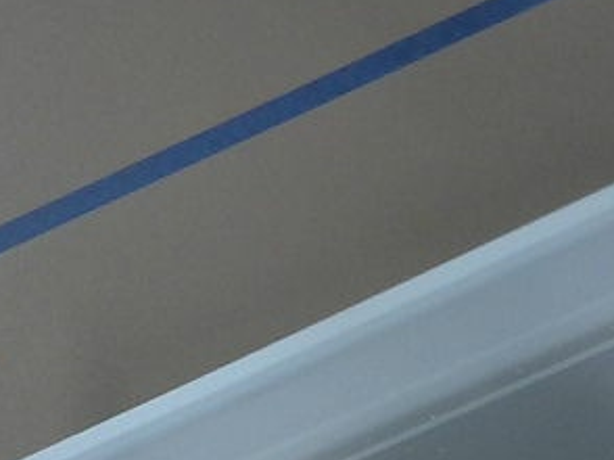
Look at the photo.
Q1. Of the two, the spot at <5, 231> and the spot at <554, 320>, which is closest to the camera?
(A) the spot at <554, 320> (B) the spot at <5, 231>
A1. A

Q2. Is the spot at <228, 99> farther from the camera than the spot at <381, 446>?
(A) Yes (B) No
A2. A

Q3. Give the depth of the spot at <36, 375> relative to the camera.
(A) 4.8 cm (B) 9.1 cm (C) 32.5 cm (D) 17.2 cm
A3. C

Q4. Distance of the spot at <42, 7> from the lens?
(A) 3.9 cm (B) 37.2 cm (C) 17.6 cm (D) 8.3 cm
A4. B

